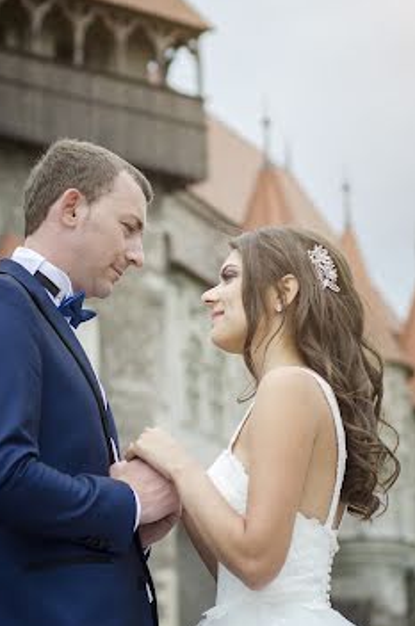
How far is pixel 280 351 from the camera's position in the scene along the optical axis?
293cm

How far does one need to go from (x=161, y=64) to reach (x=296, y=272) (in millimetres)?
19681

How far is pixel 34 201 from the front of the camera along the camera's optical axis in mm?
2932

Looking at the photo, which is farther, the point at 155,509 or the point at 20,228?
the point at 20,228

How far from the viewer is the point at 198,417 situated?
948 inches

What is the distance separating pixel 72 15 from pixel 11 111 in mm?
2203

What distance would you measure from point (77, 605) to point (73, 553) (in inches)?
3.4

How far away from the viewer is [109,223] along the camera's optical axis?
2.88 meters

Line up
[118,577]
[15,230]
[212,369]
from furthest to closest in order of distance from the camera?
[212,369] → [15,230] → [118,577]

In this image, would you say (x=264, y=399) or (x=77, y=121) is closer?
(x=264, y=399)

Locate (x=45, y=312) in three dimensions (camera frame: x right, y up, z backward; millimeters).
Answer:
(-301, 2, -2758)

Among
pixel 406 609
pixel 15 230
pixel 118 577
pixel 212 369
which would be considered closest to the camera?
pixel 118 577

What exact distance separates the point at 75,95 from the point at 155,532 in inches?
733

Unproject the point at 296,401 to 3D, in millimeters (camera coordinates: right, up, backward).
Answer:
(163, -161, -2740)

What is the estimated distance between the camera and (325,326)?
2946mm

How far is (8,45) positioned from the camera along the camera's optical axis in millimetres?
20612

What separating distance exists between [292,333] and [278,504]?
415mm

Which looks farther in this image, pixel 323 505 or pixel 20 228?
pixel 20 228

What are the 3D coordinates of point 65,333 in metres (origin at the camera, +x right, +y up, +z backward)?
(-0.27, -0.04, -2.78)

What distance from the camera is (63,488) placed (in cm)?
248

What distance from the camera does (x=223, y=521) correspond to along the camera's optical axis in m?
2.66

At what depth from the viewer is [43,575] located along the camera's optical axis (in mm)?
2549

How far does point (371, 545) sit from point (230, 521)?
88.0 feet
